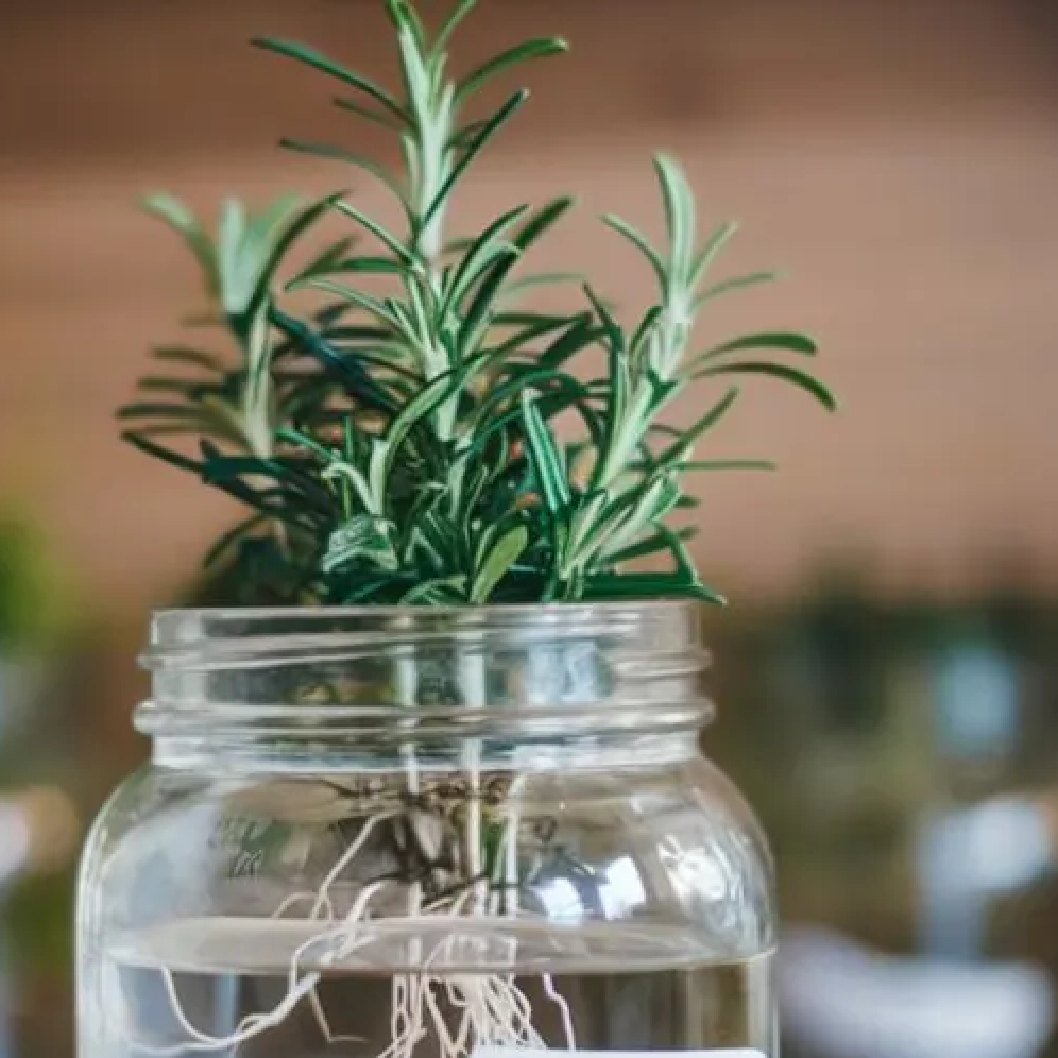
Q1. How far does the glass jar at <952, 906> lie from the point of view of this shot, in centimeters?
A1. Approx. 58.9 cm.

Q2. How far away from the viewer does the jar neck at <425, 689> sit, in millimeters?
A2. Approx. 435 mm.

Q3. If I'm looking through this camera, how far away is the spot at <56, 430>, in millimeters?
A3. Approx. 681 mm.

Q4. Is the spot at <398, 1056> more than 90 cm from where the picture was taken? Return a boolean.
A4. False

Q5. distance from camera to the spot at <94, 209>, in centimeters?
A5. Approx. 67.9 cm.

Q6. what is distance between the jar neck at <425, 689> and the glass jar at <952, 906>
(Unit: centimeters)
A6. Approx. 18.5 cm.

